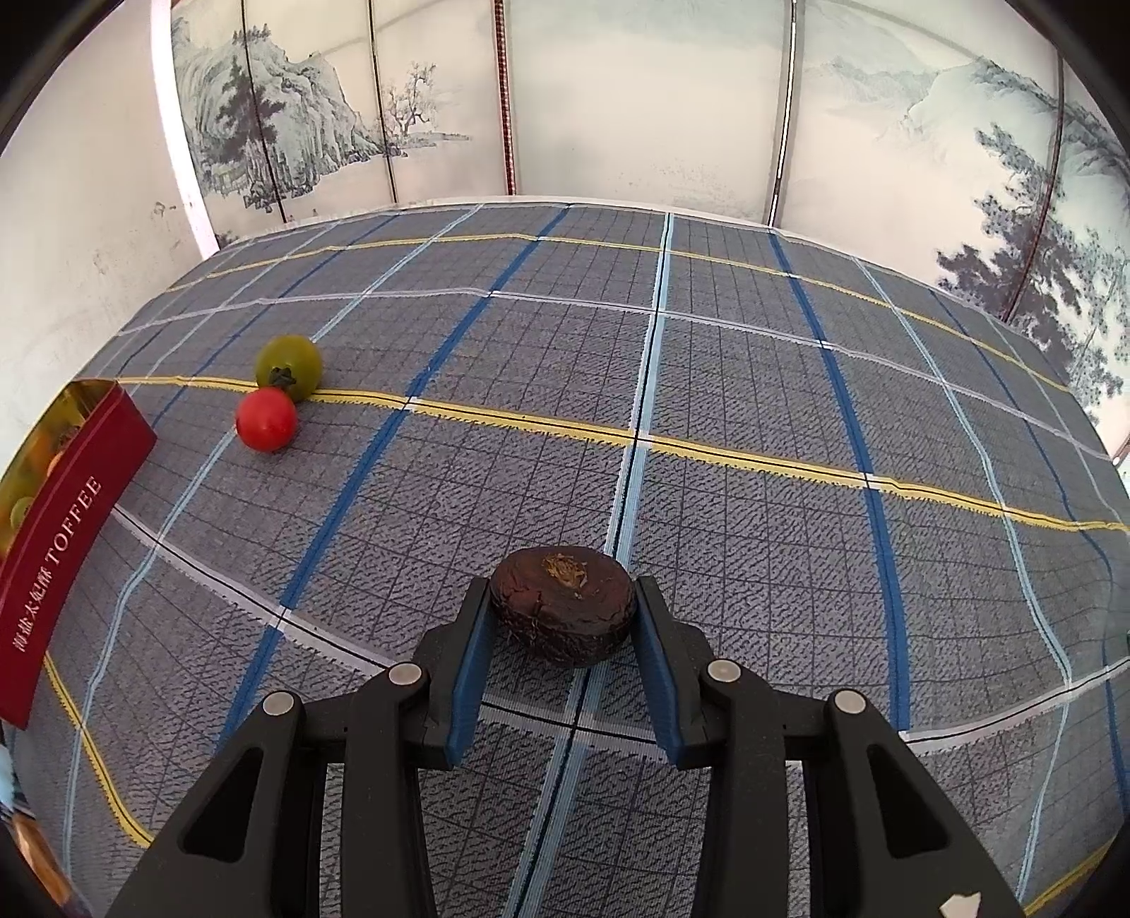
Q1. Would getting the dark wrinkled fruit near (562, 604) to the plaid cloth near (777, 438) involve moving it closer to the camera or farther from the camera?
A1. Farther.

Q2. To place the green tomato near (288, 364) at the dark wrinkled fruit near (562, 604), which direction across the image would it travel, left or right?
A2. Right.

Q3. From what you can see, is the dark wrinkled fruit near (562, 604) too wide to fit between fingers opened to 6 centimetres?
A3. No.

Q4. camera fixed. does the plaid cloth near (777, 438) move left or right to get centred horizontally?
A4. Left.

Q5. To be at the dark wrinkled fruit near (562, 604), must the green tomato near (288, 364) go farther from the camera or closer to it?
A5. Closer.

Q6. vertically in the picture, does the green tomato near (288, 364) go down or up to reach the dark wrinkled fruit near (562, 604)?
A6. Down.

